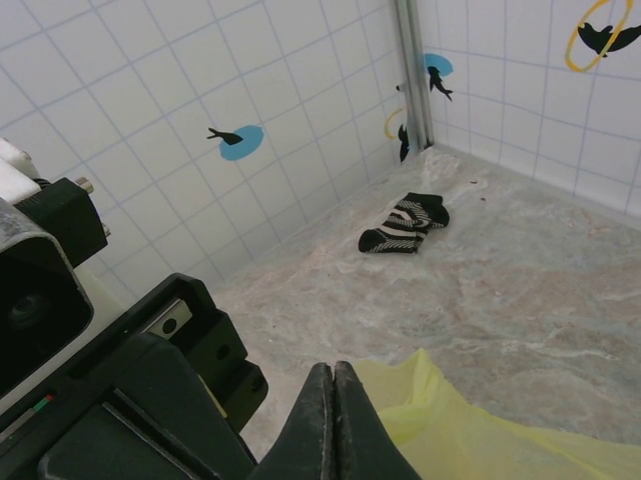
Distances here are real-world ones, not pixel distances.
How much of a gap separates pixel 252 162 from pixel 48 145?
0.304m

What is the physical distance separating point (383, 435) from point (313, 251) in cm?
64.8

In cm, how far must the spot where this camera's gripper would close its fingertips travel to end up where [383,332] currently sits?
46.8

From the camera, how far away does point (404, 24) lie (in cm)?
71.1

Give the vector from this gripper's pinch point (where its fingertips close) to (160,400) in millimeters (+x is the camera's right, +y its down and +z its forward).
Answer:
(-49, 11, 17)

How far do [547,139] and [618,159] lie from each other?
0.358 ft

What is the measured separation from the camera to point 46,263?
0.292 feet

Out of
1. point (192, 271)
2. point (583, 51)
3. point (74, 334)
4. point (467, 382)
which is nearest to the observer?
point (74, 334)

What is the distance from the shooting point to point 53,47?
0.485 m

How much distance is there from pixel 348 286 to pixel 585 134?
0.422 metres

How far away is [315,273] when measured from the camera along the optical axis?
2.190 ft

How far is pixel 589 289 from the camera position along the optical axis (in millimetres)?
501

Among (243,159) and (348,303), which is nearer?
(348,303)

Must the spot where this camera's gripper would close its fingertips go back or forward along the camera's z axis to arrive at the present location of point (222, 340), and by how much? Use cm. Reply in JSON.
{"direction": "forward", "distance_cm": 7.3}

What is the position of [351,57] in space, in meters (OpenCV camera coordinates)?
(0.049, -0.334, 0.711)

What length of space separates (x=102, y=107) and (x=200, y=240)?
0.270 meters

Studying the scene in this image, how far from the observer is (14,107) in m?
0.491

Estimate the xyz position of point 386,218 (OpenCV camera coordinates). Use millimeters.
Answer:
(112, -40, 713)

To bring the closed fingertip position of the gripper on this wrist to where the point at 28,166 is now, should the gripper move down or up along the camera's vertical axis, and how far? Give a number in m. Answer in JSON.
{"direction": "up", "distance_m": 0.056}

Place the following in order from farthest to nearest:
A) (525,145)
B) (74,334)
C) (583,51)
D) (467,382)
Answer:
(525,145) > (583,51) > (467,382) > (74,334)

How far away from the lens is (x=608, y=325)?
0.462 meters

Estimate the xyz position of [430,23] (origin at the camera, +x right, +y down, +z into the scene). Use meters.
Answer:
(0.190, -0.390, 0.697)

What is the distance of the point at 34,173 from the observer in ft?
0.362

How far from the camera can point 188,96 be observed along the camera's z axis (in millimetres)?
595

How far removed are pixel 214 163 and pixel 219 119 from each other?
74 mm

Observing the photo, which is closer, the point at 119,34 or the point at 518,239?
the point at 119,34

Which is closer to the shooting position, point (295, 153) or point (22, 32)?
point (22, 32)
